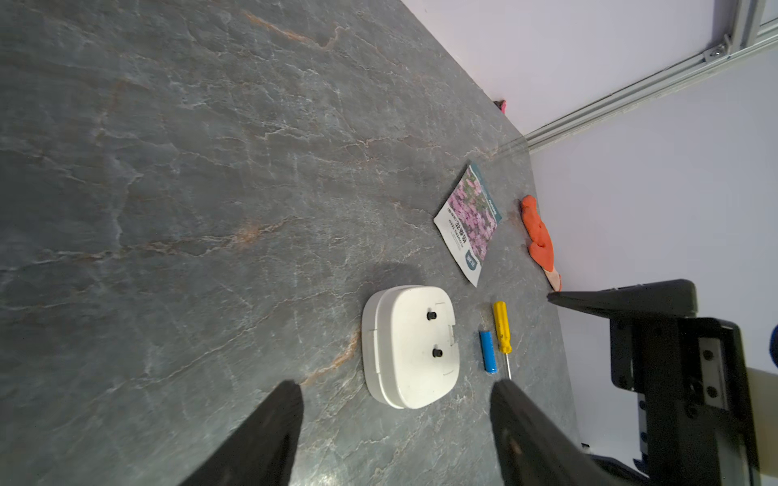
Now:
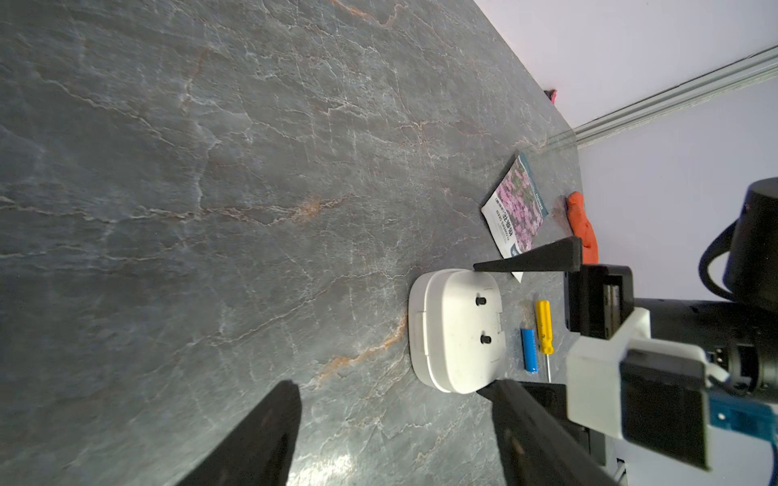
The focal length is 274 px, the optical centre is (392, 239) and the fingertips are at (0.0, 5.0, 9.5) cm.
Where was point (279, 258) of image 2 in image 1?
[213, 288]
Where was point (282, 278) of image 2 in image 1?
[217, 309]
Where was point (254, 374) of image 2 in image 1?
[187, 413]
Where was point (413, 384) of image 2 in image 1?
[366, 400]
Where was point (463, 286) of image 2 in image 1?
[413, 302]
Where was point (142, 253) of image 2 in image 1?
[49, 300]
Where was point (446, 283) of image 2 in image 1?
[396, 301]
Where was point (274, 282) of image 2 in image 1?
[209, 314]
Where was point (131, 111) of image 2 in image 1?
[33, 150]
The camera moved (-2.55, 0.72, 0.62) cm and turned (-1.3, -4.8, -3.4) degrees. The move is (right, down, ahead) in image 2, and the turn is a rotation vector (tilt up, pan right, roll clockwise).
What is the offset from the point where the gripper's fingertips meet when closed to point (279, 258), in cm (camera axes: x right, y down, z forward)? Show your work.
Match in image 1: (213, 288)
Lens distortion: small
Corrected for the turn = (213, 288) rotated by (1.3, 4.8, 3.4) degrees = (242, 270)
Parallax in x = 242 − 279 = -37 px
Pixels from centre = 242 − 392 = -150 px
Depth = (focal length × move right − pixels from centre × move ahead) ÷ parallax = (274 × (-2.55) − (-150) × 0.62) ÷ (-37) = (-698.7 − (-93)) ÷ (-37) = -605.7 ÷ (-37) = 16.4 cm
Right of the camera = (x − centre x) × depth ÷ focal length = (279 − 392) × 16.4 ÷ 274 = -6.8 cm
Down from the camera = (y − centre y) × depth ÷ focal length = (258 − 239) × 16.4 ÷ 274 = 1.1 cm
Offset = (right, down, depth) − fingertips = (-6.8, 1.1, 16.4) − (0.0, 5.0, 9.5) = (-6.8, -3.9, 6.9) cm
Between the fingers? no
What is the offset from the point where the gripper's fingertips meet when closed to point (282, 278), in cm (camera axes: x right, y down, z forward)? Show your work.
Match in image 1: (217, 309)
Lens distortion: small
Corrected for the turn = (217, 309) rotated by (1.3, 4.8, 3.4) degrees = (245, 290)
Parallax in x = 245 − 282 = -37 px
Pixels from centre = 245 − 392 = -147 px
Depth = (focal length × move right − pixels from centre × move ahead) ÷ parallax = (274 × (-2.55) − (-147) × 0.62) ÷ (-37) = (-698.7 − (-91.14)) ÷ (-37) = -607.56 ÷ (-37) = 16.4 cm
Right of the camera = (x − centre x) × depth ÷ focal length = (282 − 392) × 16.4 ÷ 274 = -6.6 cm
Down from the camera = (y − centre y) × depth ÷ focal length = (278 − 239) × 16.4 ÷ 274 = 2.3 cm
Offset = (right, down, depth) − fingertips = (-6.6, 2.3, 16.4) − (0.0, 5.0, 9.5) = (-6.6, -2.7, 6.9) cm
Between the fingers? no
